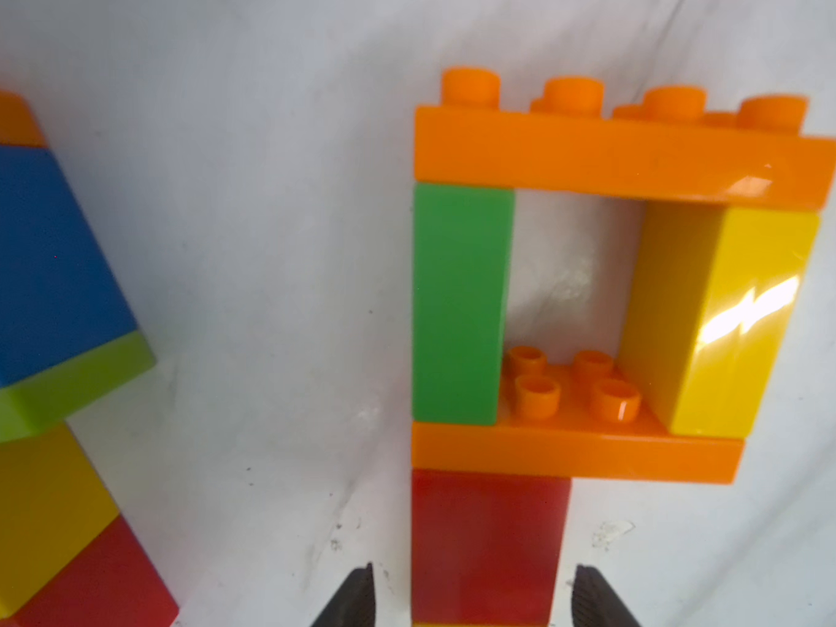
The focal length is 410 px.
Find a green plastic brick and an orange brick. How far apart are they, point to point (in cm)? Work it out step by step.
Green plastic brick: pixel (13, 412), depth: about 7.5 cm
Orange brick: pixel (573, 443), depth: about 7.9 cm
Difference across the image: about 10.4 cm
Depth difference = 7.9 - 7.5 = 0.4 cm
Straight-line distance = sqrt(difference across the image^2 + depth difference^2) = sqrt(10.4^2 + 0.4^2) = 10.4 cm
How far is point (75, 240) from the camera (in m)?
0.089
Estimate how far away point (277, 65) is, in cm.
8.1
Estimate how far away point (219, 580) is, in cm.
12.9
